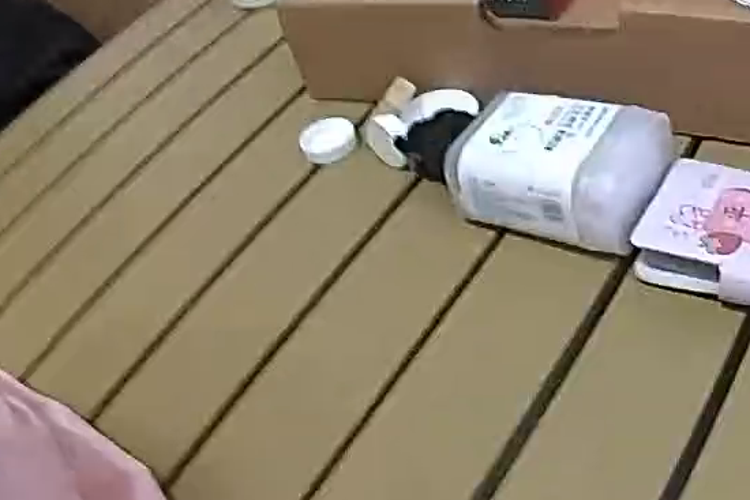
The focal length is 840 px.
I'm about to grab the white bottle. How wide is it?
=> 8.6 cm
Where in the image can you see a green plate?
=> I can't see the green plate here.
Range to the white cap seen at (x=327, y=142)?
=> 42.5 cm
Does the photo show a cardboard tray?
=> Yes
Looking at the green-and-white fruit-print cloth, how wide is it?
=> I can't see the green-and-white fruit-print cloth here.
